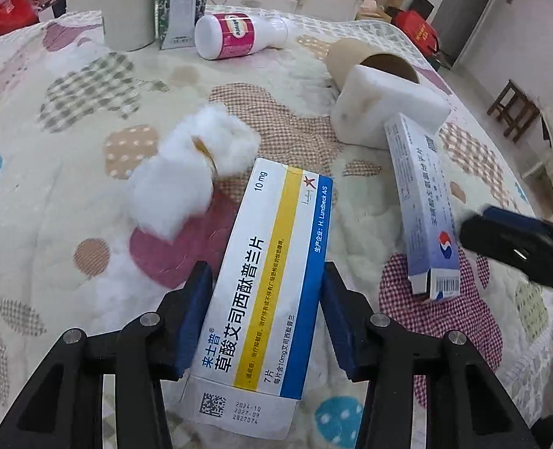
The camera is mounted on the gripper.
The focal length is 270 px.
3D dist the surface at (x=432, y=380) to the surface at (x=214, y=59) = 29.9 cm
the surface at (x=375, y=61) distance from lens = 17.4 cm
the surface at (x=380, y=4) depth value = 145.3 cm
